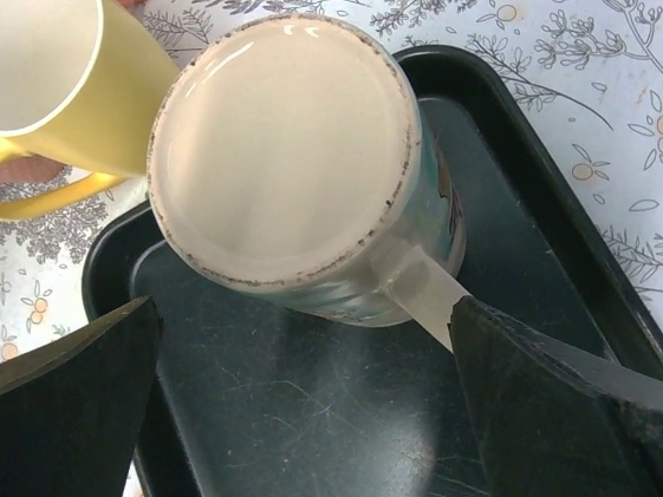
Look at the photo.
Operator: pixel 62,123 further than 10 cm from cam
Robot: Yes.
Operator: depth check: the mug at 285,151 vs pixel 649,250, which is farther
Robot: Pixel 649,250 sits farther back.
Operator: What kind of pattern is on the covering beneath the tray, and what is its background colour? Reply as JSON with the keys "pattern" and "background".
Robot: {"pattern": "floral", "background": "white"}
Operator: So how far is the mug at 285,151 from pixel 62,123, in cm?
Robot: ~13 cm
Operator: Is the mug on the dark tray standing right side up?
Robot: No, it is upside down with its base facing up.
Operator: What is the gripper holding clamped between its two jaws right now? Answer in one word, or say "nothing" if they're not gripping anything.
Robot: Nothing
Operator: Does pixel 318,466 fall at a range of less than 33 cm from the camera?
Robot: Yes.
